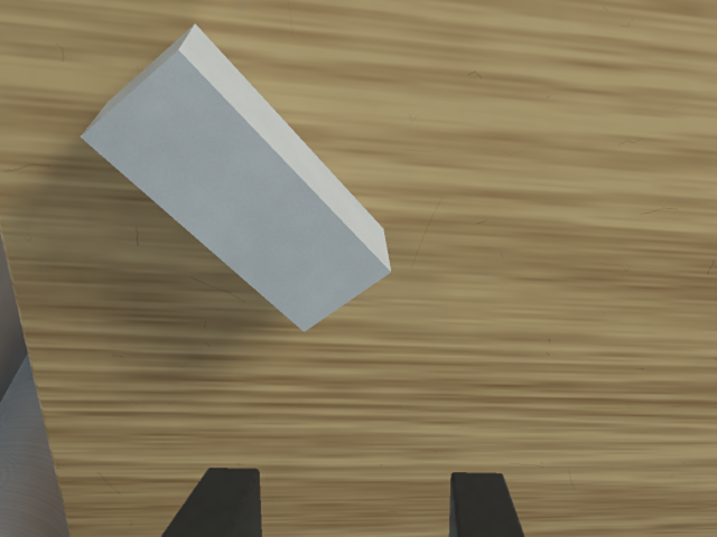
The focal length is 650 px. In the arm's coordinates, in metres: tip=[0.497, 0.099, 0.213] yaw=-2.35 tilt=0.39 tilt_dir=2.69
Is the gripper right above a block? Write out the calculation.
Block: pixel (241, 181)
Spot straight below the gripper: (333, 159)
Error right in the picture ≈ -0.032 m
Error up in the picture ≈ 0.008 m, ignoring height (the point only appears below the landing spot because of the viewpoint)
Picture right, in the arm's axes = (cos(yaw), sin(yaw)) = (cos(-2.35), sin(-2.35)) = (-0.703, -0.711)
Picture up, in the arm's axes = (-sin(yaw), cos(yaw)) = (0.711, -0.703)
Move = error right × picture right + error up × picture up = -0.032 × (-0.703, -0.711) + 0.008 × (0.711, -0.703) = (0.028, 0.017) m
New position = tip + move = (0.497, 0.099) + (0.028, 0.017) = (0.525, 0.116) m
Length of the move = √(0.028² + 0.017²) = 0.033 m
Lined up (within 0.02 m)? 0.033 ≥ 0.02, so no
